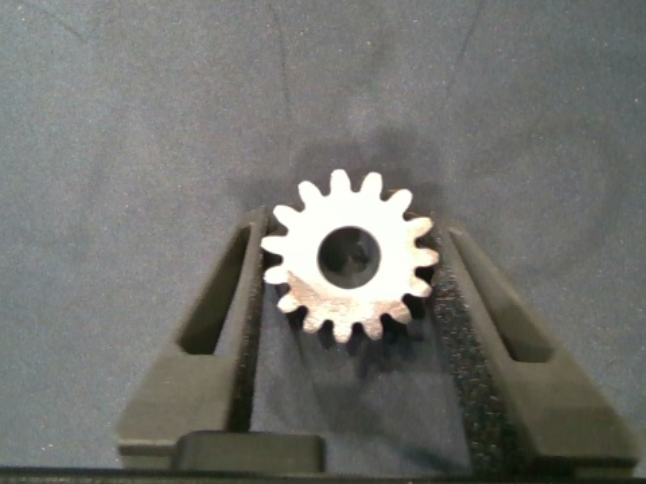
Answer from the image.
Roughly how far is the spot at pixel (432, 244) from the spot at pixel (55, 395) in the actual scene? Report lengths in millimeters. 129 mm
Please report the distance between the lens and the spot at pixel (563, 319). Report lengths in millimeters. 135 mm
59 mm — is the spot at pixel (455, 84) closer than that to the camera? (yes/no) No
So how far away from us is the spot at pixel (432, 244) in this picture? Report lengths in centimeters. 12.3 cm
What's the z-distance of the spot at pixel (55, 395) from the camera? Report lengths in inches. 5.5 in
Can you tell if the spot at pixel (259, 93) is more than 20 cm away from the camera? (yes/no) No
